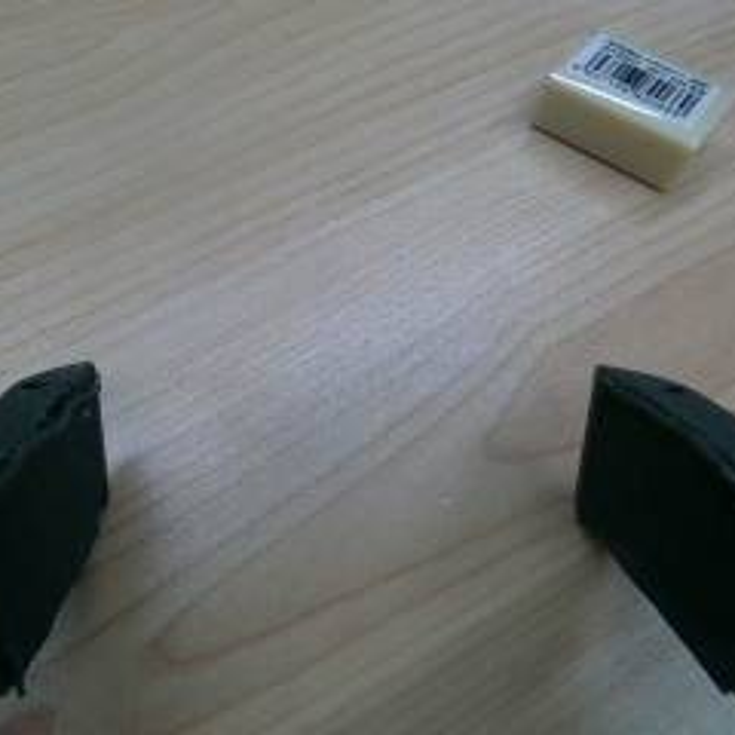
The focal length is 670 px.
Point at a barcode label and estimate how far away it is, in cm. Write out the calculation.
Pixel: (647, 78)
Opposite edges: (580, 52), (703, 107)
Span in pixels = √((703 − 580)² + (107 − 52)²) = 135 px
Actual span ≈ 2.6 cm
Distance from the camera = focal length × actual span / span in pixels = 670 × 2.6 / 135 = 12.9 cm
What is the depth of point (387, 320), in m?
0.121
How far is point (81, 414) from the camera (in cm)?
8.1
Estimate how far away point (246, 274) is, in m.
0.126
